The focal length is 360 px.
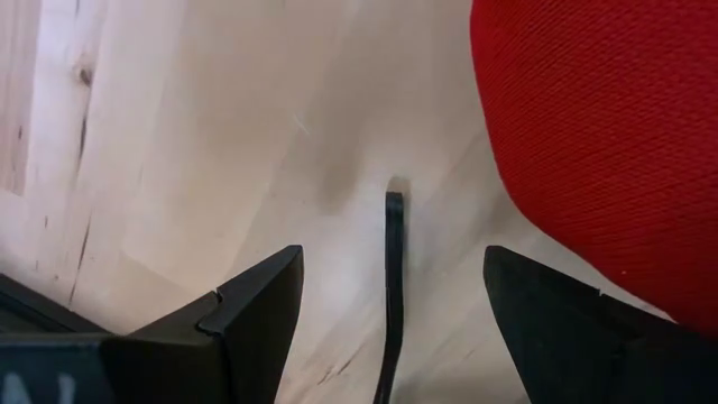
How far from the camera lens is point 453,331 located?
5.29 inches

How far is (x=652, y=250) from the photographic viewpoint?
5.5 cm

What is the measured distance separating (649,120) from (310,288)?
115 mm

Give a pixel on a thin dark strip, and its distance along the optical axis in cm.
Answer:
[394,279], 12.8 cm

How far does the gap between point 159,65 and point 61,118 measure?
48 millimetres

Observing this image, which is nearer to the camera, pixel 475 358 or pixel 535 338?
pixel 535 338

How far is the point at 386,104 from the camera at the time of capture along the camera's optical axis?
0.345ft

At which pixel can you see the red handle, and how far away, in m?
[606, 124], 0.057 m

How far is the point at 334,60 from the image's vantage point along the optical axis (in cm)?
10.3

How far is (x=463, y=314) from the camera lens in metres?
0.130

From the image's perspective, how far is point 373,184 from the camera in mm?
116

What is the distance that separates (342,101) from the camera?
107 mm

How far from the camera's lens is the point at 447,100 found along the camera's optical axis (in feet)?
0.333

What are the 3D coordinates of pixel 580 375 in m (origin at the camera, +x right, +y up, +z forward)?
(0.041, -0.032, 0.067)

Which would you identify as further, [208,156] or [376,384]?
[376,384]

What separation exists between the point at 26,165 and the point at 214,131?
0.279 feet

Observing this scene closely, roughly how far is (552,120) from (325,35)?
0.066m

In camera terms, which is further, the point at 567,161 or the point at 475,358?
the point at 475,358

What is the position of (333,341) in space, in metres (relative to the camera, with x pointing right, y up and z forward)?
(-0.011, -0.055, 0.147)
